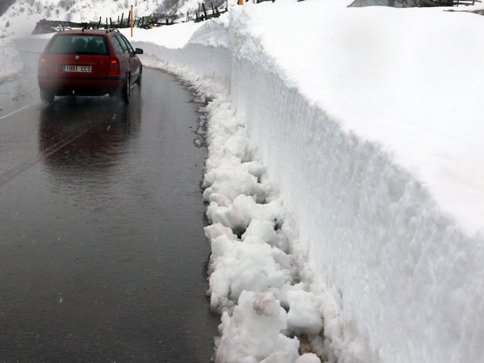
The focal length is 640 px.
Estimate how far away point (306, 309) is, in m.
3.58
